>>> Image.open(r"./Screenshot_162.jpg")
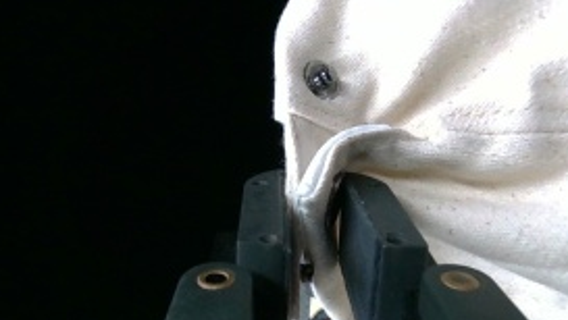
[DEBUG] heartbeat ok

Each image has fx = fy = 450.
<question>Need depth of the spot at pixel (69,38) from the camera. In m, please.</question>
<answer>Approximately 0.956 meters.</answer>
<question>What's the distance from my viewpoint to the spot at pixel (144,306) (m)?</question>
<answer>1.105 meters or so.</answer>
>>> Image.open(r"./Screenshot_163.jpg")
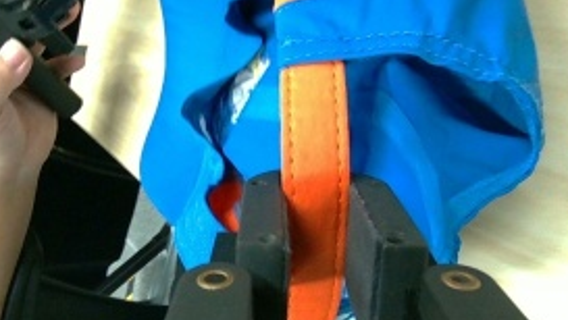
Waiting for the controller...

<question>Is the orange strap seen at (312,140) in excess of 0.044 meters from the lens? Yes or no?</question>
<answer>yes</answer>
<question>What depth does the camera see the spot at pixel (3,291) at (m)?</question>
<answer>I'd say 0.393 meters.</answer>
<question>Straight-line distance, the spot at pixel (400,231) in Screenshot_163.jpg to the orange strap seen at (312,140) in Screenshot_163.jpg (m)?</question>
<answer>Approximately 0.032 meters.</answer>
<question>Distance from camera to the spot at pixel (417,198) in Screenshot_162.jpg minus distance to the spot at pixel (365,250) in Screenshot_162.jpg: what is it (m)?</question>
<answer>Approximately 0.072 meters.</answer>
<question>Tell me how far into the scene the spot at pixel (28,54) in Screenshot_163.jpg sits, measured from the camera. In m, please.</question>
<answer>Maybe 0.293 meters.</answer>
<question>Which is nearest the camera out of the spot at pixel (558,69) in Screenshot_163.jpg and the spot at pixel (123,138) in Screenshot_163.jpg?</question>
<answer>That's the spot at pixel (558,69) in Screenshot_163.jpg.</answer>
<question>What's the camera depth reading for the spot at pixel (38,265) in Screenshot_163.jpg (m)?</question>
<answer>That's 0.426 meters.</answer>
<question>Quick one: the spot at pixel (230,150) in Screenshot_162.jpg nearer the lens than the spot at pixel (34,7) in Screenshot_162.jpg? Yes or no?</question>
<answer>no</answer>
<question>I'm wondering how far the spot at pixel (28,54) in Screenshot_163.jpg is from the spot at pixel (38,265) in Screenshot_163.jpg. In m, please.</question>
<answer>About 0.227 meters, straight-line.</answer>
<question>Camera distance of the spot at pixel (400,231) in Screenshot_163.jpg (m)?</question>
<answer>Roughly 0.079 meters.</answer>
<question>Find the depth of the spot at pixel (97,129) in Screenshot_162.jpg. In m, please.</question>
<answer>The depth is 1.003 meters.</answer>
